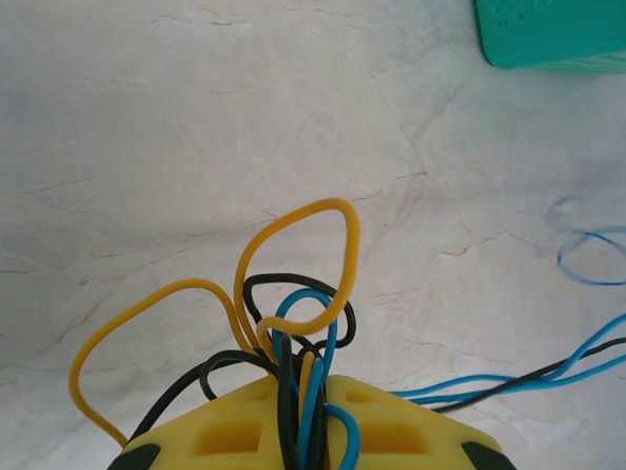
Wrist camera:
- Distance from camera: which is greater, the spot at (375, 108) or the spot at (556, 315)?
= spot at (556, 315)
- Determine whether the spot at (216, 129) is positioned at a distance of less than 8 cm from the camera. True or false?
= False.
- So how far away from us is the spot at (449, 20) in this picture, in centimetres? Just the number.
= 24.6
- Which one's nearer, the spot at (589, 43) or the spot at (548, 165)?
= spot at (589, 43)
- Please tell me the depth of the spot at (192, 104) as seen from the camera. I need it in centimetres. Just the number.
= 15.6
- Any idea how far the spot at (589, 43) is from the spot at (192, 104), in centimetres? Just the number.
= 19.6
